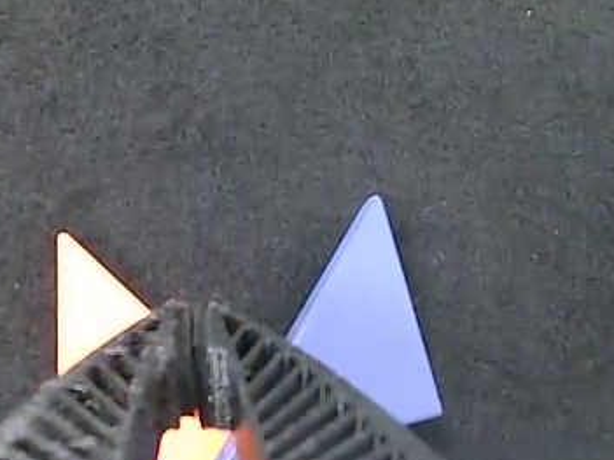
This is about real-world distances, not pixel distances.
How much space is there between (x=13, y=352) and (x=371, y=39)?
4.44 inches

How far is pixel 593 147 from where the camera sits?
20.6 cm

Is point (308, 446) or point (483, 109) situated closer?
point (308, 446)

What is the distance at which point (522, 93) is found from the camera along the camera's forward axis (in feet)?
0.67

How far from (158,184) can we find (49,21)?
4.7 centimetres

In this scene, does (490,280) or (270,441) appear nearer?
(270,441)

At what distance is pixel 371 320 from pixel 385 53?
0.238 feet

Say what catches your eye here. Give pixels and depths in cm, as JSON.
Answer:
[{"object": "orange triangle", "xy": [93, 301], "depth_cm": 16.3}, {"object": "violet triangle", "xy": [369, 329], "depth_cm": 16.3}]

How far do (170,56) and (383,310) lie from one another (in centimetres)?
7.8

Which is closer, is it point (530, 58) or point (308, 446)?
point (308, 446)

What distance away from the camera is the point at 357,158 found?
0.19 meters

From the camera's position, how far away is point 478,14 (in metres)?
0.21

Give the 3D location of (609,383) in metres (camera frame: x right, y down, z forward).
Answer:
(0.070, 0.036, 0.190)

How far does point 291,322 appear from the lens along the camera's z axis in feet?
0.58

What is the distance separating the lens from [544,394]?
185 millimetres

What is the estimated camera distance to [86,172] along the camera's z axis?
17.4cm

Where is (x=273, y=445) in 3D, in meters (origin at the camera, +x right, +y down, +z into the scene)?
(-0.004, 0.027, 0.098)

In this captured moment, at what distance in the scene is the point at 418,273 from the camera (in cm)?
18.6
